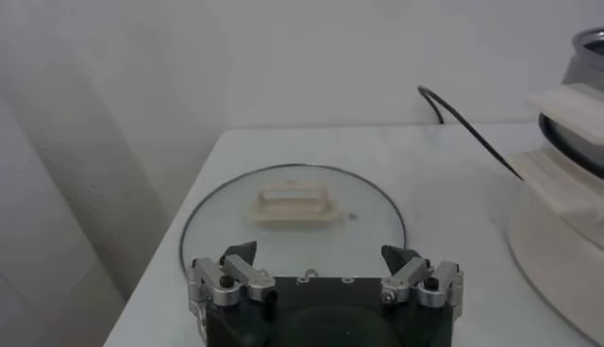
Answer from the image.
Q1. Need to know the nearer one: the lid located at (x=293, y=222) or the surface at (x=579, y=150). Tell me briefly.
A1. The surface at (x=579, y=150), I think.

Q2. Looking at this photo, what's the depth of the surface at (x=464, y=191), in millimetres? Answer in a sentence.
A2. The surface at (x=464, y=191) sits about 449 mm away.

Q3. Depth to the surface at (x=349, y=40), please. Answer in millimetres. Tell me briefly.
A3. Roughly 539 mm.

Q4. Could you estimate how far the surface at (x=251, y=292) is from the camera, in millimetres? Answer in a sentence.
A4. I'd say 150 mm.

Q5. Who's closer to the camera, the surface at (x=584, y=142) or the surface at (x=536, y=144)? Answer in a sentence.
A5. The surface at (x=584, y=142) is the nearer one.

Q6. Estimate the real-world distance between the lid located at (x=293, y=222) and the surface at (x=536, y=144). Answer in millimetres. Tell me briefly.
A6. approx 481 mm

